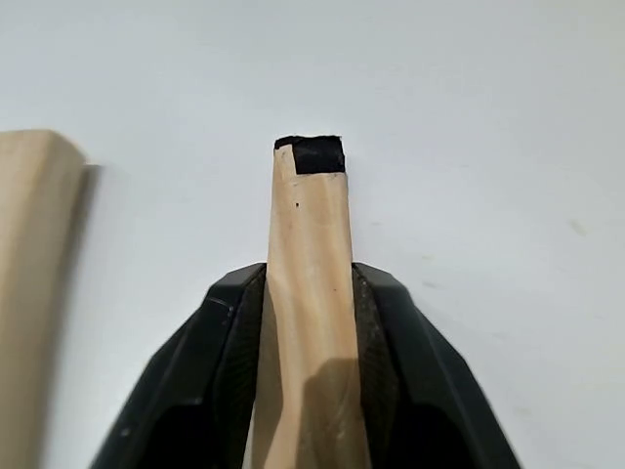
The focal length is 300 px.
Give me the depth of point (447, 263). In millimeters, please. 108 mm
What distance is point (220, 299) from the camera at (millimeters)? 71 mm
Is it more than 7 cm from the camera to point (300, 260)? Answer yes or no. yes
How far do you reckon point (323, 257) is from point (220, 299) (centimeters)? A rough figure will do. 4 cm
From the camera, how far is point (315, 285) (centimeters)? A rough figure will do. 9 cm
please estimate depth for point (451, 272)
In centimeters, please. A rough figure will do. 11 cm
